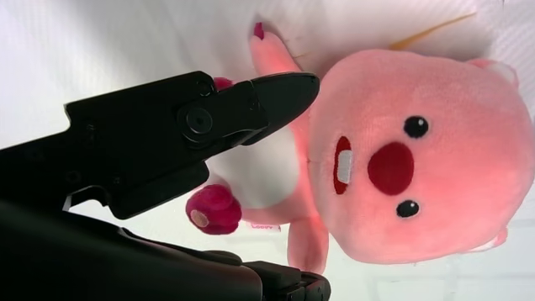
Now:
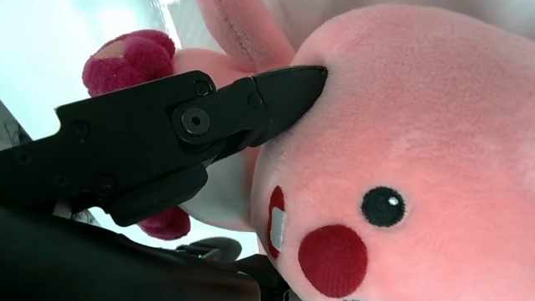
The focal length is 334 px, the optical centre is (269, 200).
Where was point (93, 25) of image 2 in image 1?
hidden
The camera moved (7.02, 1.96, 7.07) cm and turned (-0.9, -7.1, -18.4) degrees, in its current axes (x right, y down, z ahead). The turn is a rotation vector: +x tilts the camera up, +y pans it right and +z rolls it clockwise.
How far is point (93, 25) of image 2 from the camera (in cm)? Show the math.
In image 1: hidden, so can't triangulate
Estimated depth: about 19.3 cm
